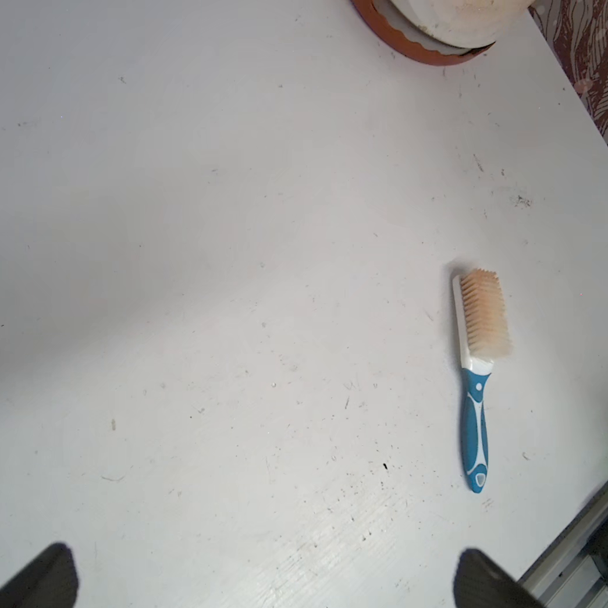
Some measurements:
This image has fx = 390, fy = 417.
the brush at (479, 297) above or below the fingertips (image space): Above
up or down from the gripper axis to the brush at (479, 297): Down
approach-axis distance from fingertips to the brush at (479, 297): 280 millimeters
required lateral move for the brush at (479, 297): Right
